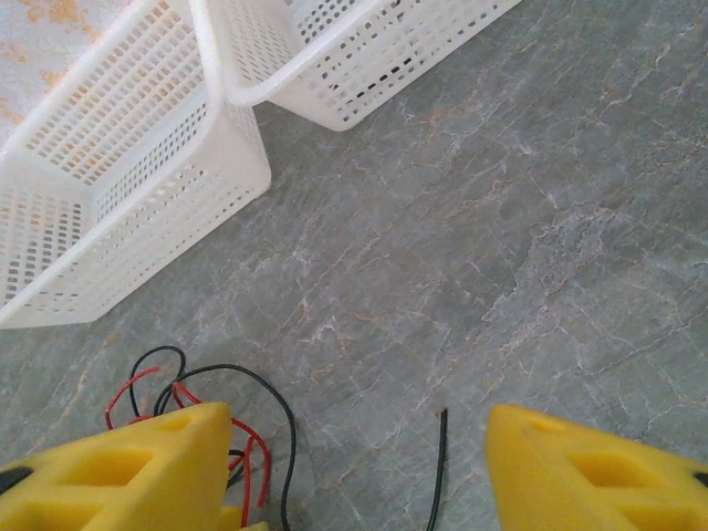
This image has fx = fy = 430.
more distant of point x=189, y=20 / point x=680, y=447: point x=189, y=20
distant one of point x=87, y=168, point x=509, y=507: point x=87, y=168
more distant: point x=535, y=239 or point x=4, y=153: point x=4, y=153
